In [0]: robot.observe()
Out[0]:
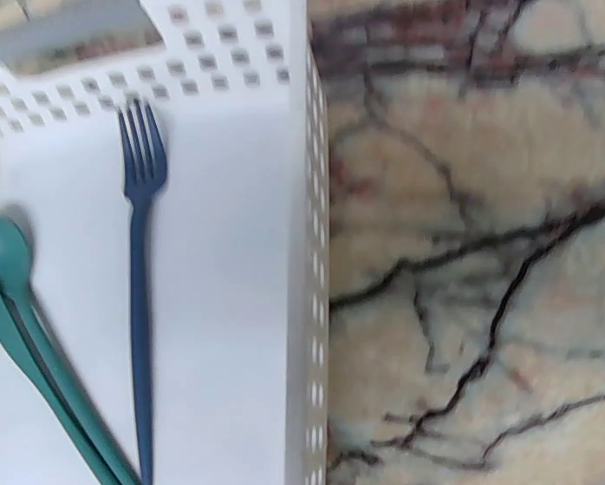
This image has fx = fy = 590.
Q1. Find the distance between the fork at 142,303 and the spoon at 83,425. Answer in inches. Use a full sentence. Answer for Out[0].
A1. The fork at 142,303 and the spoon at 83,425 sit about 2.4 inches from each other.

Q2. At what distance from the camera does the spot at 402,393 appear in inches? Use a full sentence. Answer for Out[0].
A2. The spot at 402,393 is at a depth of 8.6 inches.

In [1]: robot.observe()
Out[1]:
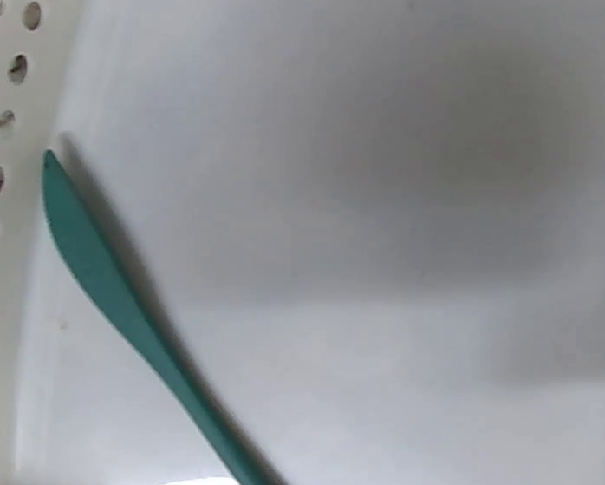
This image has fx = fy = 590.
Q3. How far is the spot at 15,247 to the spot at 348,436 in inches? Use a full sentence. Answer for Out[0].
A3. Measured point to point, the spot at 15,247 and the spot at 348,436 are 7.1 inches apart.

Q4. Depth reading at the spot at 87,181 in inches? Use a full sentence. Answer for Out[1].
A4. From where the picture was taken, the spot at 87,181 is about 6.0 inches away.

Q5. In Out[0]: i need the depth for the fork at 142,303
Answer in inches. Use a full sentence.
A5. The range from the camera to the fork at 142,303 is 9.8 inches.

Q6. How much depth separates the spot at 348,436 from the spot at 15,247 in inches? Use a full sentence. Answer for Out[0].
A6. The depth of the spot at 15,247 minus the depth of the spot at 348,436 comes out to 1.7 inches.

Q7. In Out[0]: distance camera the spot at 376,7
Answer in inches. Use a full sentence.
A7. The depth of the spot at 376,7 is 10.8 inches.

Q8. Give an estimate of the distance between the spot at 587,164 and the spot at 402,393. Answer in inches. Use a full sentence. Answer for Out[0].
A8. The direct distance between the spot at 587,164 and the spot at 402,393 works out to 4.9 inches.

